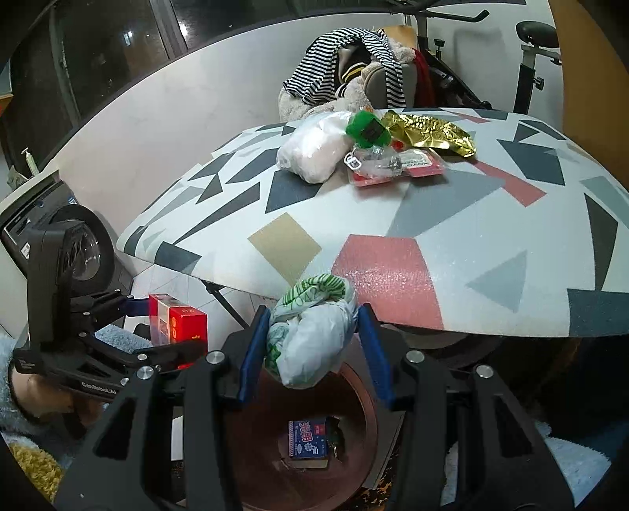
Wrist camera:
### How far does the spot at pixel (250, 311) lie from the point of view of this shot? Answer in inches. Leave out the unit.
33

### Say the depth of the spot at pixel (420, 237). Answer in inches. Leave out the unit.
7

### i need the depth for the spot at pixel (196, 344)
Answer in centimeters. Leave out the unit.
15

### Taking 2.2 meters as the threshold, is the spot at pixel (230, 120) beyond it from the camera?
No

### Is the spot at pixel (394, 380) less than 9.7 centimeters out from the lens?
Yes

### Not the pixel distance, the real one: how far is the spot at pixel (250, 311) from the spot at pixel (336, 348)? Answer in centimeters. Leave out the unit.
79

